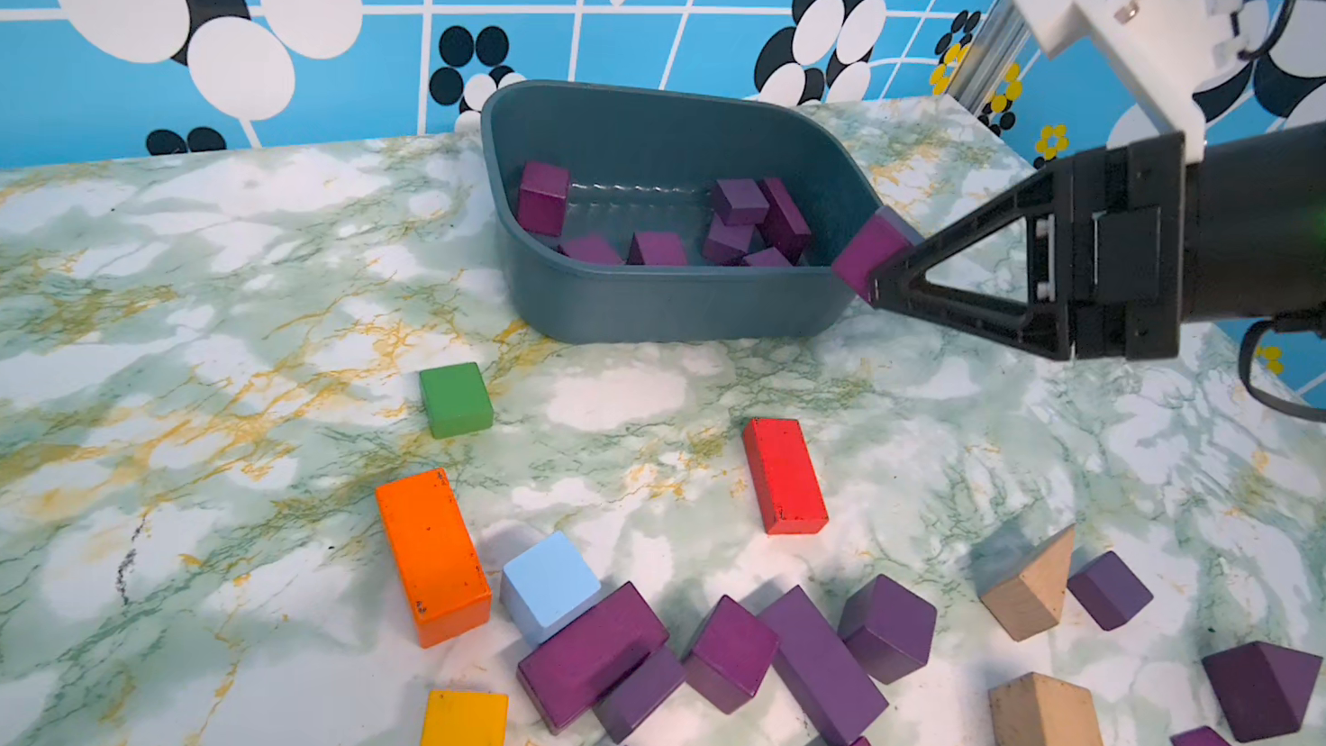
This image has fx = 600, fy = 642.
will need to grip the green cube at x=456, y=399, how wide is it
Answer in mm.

Close to 32 mm.

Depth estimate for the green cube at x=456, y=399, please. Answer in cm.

The green cube at x=456, y=399 sits about 30.1 cm away.

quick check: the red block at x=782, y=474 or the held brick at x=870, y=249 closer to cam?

That's the held brick.

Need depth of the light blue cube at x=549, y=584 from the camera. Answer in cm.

Close to 24.3 cm.

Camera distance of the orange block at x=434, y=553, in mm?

It's 239 mm away.

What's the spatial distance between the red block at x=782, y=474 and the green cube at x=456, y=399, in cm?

About 17.2 cm.

